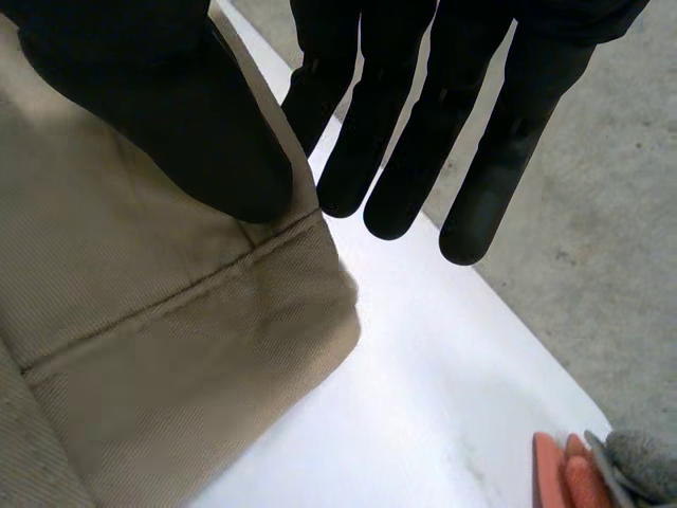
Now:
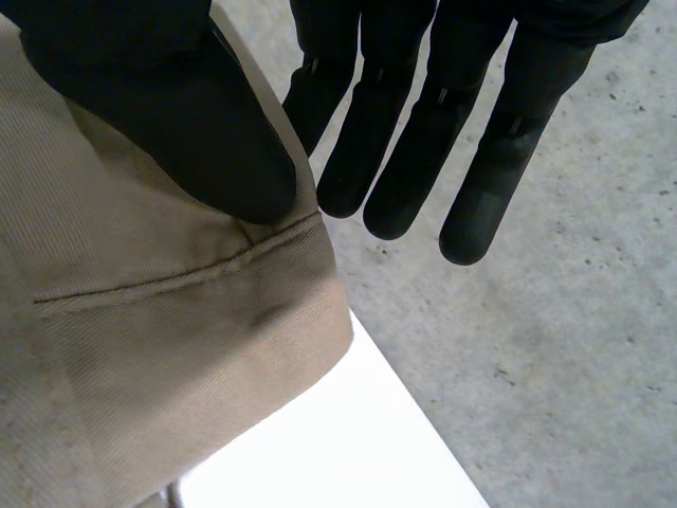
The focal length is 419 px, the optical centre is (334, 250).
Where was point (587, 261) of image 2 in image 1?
[638, 145]
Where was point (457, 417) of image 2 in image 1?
[526, 295]
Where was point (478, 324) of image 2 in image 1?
[538, 215]
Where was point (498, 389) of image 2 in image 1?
[561, 269]
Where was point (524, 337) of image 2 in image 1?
[581, 221]
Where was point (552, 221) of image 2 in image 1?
[601, 114]
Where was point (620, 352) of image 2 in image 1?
[674, 224]
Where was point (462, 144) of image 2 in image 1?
hidden
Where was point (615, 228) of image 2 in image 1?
[665, 110]
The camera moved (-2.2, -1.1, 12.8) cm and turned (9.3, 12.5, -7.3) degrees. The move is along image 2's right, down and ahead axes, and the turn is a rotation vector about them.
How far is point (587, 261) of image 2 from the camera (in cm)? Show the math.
Same point in image 1: (638, 145)
Lens distortion: small
Without the rotation = (638, 145) rotated by (-9.3, -12.5, 7.3) degrees = (517, 252)
Shift in x = 517 - 587 = -70 px
Pixels from centre = 517 - 334 = 183 px
Depth = (focal length · move right - pixels from centre · move ahead) / shift = (419 · (-2.2) - 183 · 12.8) / (-70) = (-921.8 - 2342.4) / (-70) = -3264.2 / (-70) = 46.6 cm
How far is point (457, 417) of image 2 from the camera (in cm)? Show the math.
Same point in image 1: (526, 295)
Lens distortion: small
Without the rotation = (526, 295) rotated by (-9.3, -12.5, 7.3) degrees = (418, 378)
Shift in x = 418 - 457 = -39 px
Pixels from centre = 418 - 334 = 84 px
Depth = (focal length · move right - pixels from centre · move ahead) / shift = (419 · (-2.2) - 84 · 12.8) / (-39) = (-921.8 - 1075.2) / (-39) = -1997 / (-39) = 51.2 cm
